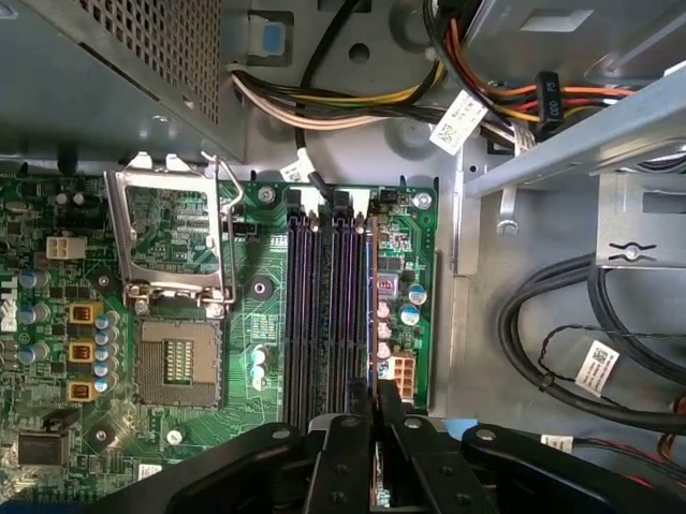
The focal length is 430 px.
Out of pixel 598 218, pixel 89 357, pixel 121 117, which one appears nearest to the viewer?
pixel 121 117

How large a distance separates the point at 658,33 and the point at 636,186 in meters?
0.051

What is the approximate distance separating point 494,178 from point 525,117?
30 mm

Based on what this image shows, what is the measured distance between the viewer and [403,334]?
0.642 feet

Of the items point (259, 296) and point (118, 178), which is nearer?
point (118, 178)

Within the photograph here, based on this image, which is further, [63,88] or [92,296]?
[92,296]

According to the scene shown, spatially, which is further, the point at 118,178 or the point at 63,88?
the point at 118,178

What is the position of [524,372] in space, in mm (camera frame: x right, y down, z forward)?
(85, 54, 197)

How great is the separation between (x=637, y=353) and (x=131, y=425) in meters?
0.230

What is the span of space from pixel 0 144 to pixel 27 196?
29 millimetres

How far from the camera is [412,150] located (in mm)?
207

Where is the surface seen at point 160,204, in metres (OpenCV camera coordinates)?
(-0.086, -0.025, 0.199)

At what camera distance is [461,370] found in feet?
0.700

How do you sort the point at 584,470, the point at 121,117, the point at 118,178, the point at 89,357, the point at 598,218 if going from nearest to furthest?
the point at 584,470, the point at 121,117, the point at 598,218, the point at 118,178, the point at 89,357

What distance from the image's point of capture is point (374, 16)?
0.205m

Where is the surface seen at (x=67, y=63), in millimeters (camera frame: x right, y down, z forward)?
(-60, -42, 92)

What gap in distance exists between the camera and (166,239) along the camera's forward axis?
0.200 metres

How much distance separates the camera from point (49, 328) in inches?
7.96

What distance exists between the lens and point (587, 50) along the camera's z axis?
0.511ft

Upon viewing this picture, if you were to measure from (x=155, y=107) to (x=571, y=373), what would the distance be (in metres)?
0.216

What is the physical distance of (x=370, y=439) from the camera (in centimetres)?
10.9

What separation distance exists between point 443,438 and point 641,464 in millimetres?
157

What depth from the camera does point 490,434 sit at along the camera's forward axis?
0.345ft
